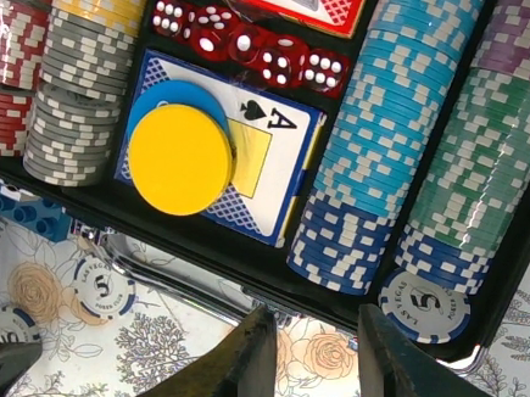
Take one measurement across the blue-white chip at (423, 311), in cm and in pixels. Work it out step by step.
Real size ~ 3.9 cm
Opposite edges: (381, 294), (464, 327)
Size in the image = sqrt((464 - 381)**2 + (327 - 294)**2) = 89 px
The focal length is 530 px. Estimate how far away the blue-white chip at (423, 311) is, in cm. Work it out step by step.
Depth = focal length * real size / size in the image = 530 * 3.9 / 89 = 23.2 cm
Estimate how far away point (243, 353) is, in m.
0.103
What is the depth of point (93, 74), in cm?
23.8
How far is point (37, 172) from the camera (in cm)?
25.0
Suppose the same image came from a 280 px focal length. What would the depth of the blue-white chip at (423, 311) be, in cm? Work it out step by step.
Depth = focal length * real size / size in the image = 280 * 3.9 / 89 = 12.3 cm
